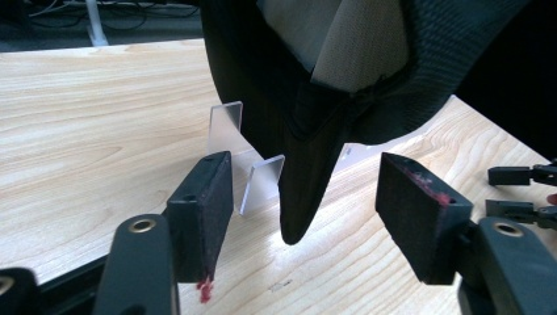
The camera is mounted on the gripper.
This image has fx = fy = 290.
<question>hey which is further back, point (75, 16) or point (61, 200)
Options: point (75, 16) | point (61, 200)</question>
<answer>point (75, 16)</answer>
<question>hey which is further back, point (453, 292) or point (86, 101)
Options: point (453, 292) | point (86, 101)</question>
<answer>point (86, 101)</answer>
<question>Looking at this photo, what's the depth of point (298, 293)?
Options: 8.4 in | 13.7 in | 5.1 in</question>
<answer>8.4 in</answer>
<question>I'd like the distance from the camera to point (335, 303).
Options: 71.0 in | 34.9 in | 8.4 in | 17.2 in</question>
<answer>8.4 in</answer>
<question>How much distance separates the camera from point (92, 196)?
Options: 71.1 in | 17.7 in | 8.8 in | 35.4 in</question>
<answer>8.8 in</answer>
<question>Checking: how far is point (86, 101) from point (92, 196)?
Options: 0.8 in | 1.4 in | 4.7 in | 2.5 in</question>
<answer>4.7 in</answer>
